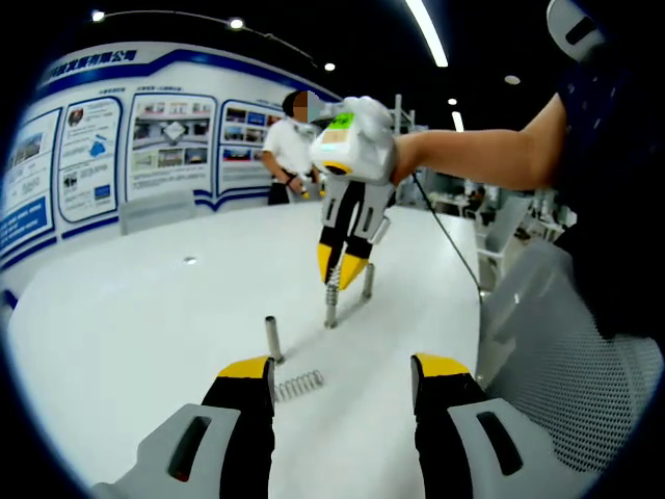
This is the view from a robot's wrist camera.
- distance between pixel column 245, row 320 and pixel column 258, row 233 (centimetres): 47.6
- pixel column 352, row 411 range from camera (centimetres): 16.4
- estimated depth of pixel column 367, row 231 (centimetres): 22.9
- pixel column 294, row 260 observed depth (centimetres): 49.7
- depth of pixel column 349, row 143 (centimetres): 16.9
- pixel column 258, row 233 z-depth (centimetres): 70.1
